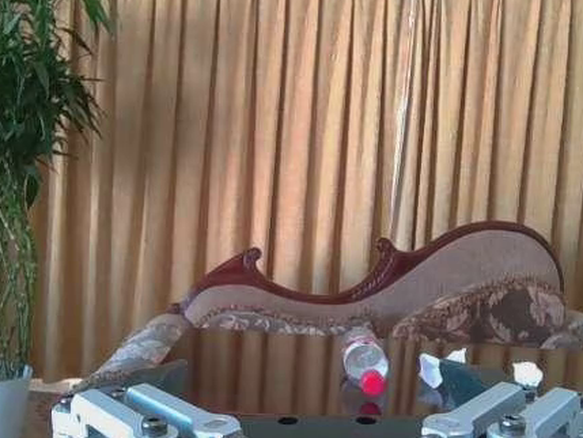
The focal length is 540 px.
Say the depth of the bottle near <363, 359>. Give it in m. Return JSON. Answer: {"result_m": 0.83}
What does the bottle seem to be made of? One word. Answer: Plastic
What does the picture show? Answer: A clear bottle with a red cap lies on a dark reflective table in front of an ornate sofa and gold-tan curtains, with a green plant on the left.
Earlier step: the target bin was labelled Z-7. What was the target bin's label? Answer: Z-7
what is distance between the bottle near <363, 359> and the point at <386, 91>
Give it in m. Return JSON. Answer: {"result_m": 2.23}
